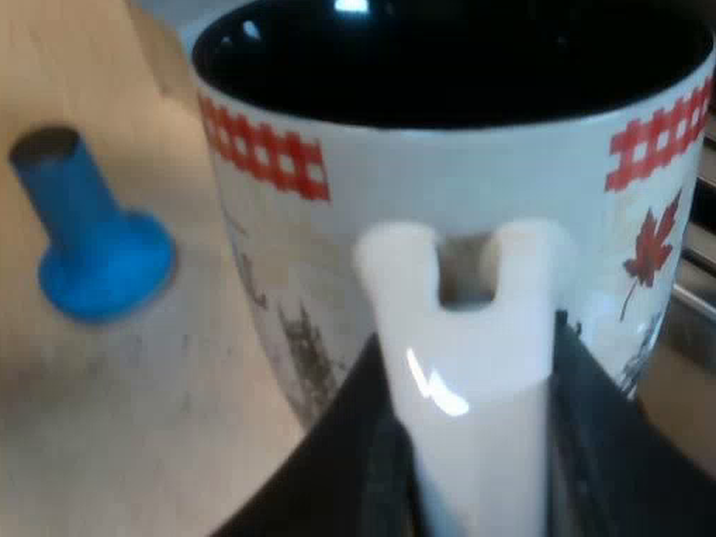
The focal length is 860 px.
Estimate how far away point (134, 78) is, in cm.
46.9
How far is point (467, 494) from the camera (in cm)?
9.0
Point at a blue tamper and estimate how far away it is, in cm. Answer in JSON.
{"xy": [89, 234], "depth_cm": 32.7}
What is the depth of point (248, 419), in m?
0.311
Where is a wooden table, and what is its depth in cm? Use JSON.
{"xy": [82, 73], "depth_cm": 47.3}
